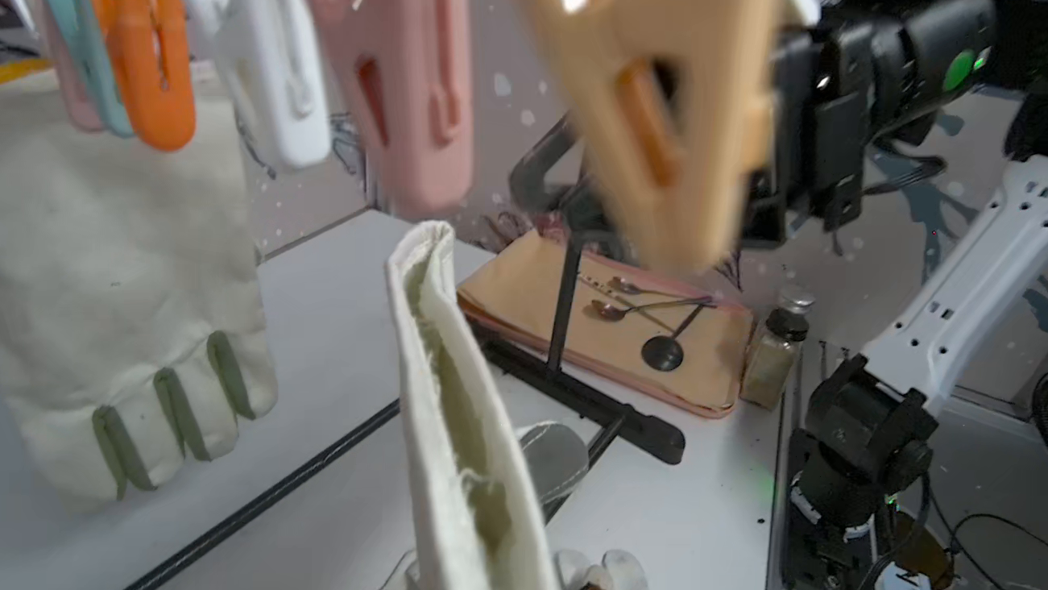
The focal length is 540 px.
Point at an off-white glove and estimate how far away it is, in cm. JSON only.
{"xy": [110, 253], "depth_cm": 26.9}
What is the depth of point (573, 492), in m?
0.509
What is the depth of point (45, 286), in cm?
25.1
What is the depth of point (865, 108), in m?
0.179
